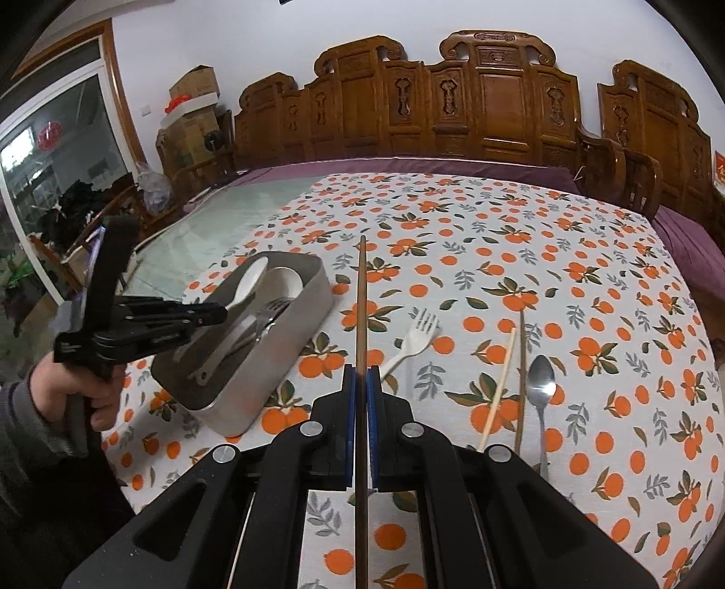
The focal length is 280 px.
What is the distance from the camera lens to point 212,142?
142.1 centimetres

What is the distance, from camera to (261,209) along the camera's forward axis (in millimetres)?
639

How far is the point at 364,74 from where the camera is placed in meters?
1.04

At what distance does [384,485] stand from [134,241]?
20.4 centimetres

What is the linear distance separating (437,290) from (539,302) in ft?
0.39

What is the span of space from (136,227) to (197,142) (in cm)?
199.4

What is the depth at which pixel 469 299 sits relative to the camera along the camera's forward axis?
28.8 cm

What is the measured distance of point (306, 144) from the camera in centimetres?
141.5

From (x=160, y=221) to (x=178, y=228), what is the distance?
106.5 cm

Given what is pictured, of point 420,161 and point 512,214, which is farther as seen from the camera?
point 420,161

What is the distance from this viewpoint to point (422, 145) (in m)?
1.12

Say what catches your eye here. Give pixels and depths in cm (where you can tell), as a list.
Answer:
- metal spoon (539, 384): 19.0 cm
- dark brown chopstick (362, 307)
- white fork (413, 338): 26.6 cm
- orange-print cloth (544, 272): 29.6 cm
- light chopstick (499, 389): 20.3 cm
- tray (290, 359): 26.3 cm

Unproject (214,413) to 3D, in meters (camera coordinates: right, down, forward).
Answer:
(-0.117, 0.086, 0.189)

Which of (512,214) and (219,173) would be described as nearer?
(512,214)

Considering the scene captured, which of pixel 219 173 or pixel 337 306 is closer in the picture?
pixel 337 306

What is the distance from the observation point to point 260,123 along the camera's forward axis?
1.49 metres

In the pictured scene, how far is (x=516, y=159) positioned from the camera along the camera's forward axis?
92.7 cm

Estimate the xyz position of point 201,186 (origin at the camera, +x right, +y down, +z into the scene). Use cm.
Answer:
(-109.6, -81.9, 156.8)
